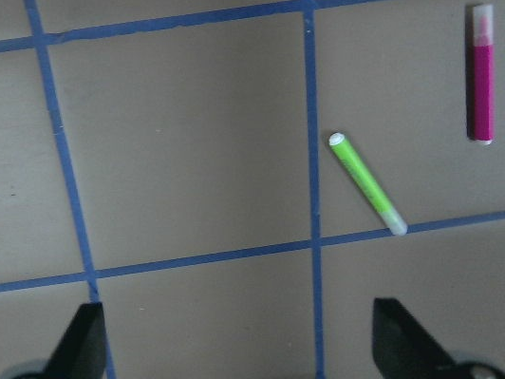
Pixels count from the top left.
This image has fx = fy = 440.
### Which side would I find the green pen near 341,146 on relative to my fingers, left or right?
Compared with the jaws, the green pen near 341,146 is off to the right.

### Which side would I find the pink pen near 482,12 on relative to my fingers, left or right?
Compared with the jaws, the pink pen near 482,12 is off to the right.

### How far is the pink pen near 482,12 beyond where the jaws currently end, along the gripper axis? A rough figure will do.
Measured along the approach axis, the fingertips are short of the pink pen near 482,12 by 26 centimeters.

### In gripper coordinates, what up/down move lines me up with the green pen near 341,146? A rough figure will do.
In the gripper's own frame, the vertical correction needed to align with the green pen near 341,146 is 3 centimeters up.

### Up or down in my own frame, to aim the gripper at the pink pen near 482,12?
To aim directly at the pink pen near 482,12, the end effector must shift, in its own frame, up.

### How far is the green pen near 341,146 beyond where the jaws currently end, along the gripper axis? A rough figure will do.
The forward offset of the green pen near 341,146 from the gripper's fingertips along the tool axis is 27 centimeters.

